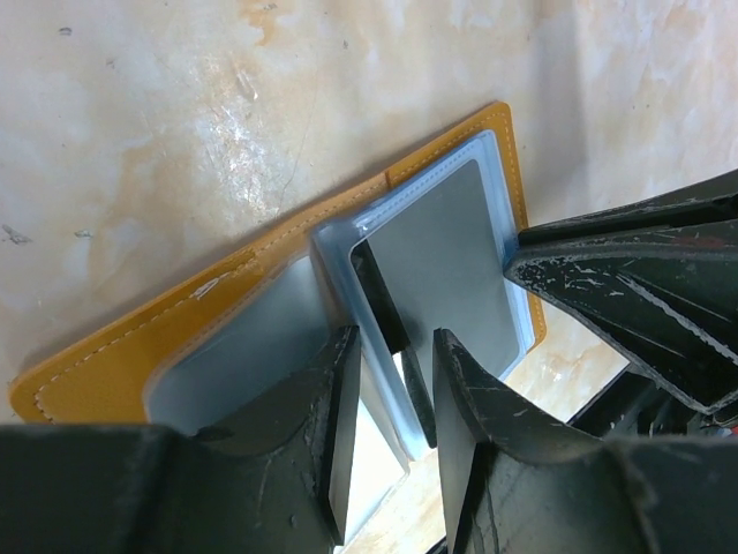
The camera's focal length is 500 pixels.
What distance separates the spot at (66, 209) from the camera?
I'd say 4.1 in.
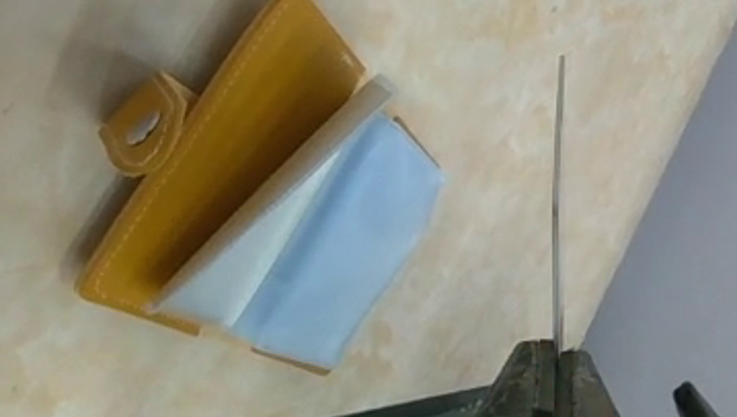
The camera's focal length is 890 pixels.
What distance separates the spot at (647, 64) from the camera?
I'd say 22.9 in.
